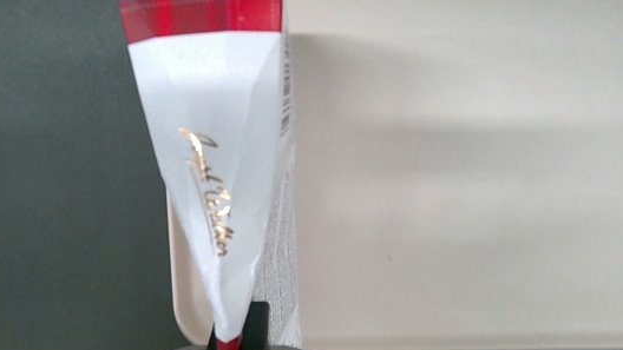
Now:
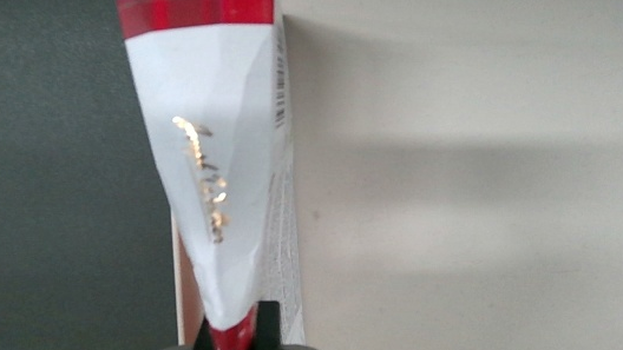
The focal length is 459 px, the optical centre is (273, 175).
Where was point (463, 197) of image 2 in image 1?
[405, 125]
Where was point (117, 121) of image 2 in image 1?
[115, 57]
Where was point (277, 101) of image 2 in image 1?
moved
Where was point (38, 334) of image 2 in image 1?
[48, 240]
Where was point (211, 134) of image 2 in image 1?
moved
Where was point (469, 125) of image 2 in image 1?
[411, 64]
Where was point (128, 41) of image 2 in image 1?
moved
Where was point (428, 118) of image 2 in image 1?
[378, 57]
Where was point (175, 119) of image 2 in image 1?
moved
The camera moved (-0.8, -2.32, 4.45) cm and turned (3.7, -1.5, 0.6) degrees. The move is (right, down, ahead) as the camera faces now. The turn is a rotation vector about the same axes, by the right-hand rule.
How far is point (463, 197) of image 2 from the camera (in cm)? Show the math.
Match in image 1: (405, 125)
Lens distortion: small
Without the rotation = (405, 125) rotated by (-3.7, 1.5, -0.6) degrees = (417, 153)
Parallax in x = 417 - 463 = -46 px
Pixels from centre = 417 - 273 = 144 px
Depth = (focal length · move right - pixels from centre · move ahead) / parallax = (459 · (-0.8) - 144 · 4.45) / (-46) = (-367.2 - 640.8) / (-46) = -1008 / (-46) = 21.9 cm
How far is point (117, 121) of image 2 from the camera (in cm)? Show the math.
Match in image 1: (115, 57)
Lens distortion: small
Without the rotation = (115, 57) rotated by (-3.7, 1.5, -0.6) degrees = (129, 91)
Parallax in y = 91 - 121 = -30 px
Pixels from centre = 91 - 175 = -84 px
Depth = (focal length · move down - pixels from centre · move ahead) / parallax = (459 · (-2.32) - (-84) · 4.45) / (-30) = (-1064.88 - (-373.8)) / (-30) = -691.08 / (-30) = 23.0 cm
